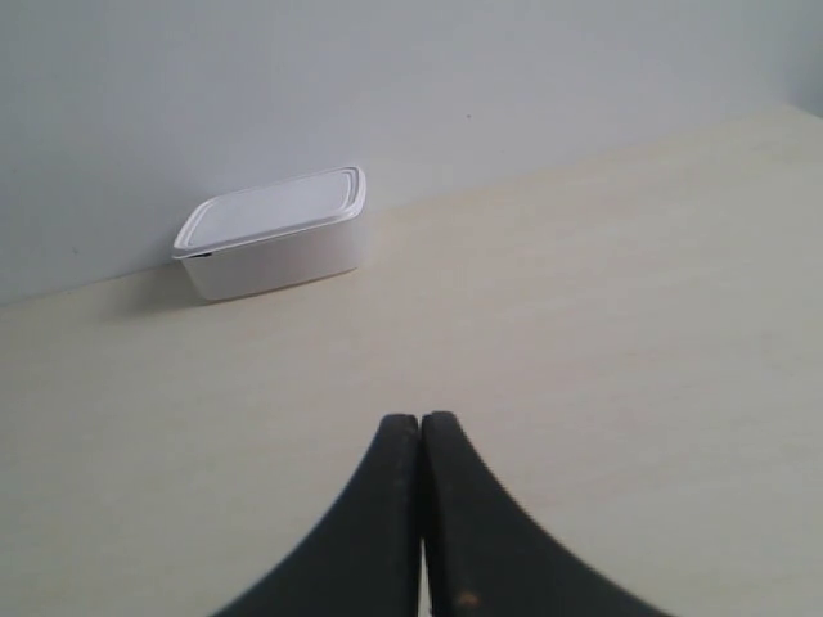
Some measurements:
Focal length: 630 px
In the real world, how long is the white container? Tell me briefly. About 7.1 inches, I think.
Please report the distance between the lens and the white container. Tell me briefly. I'd estimate 22.7 inches.
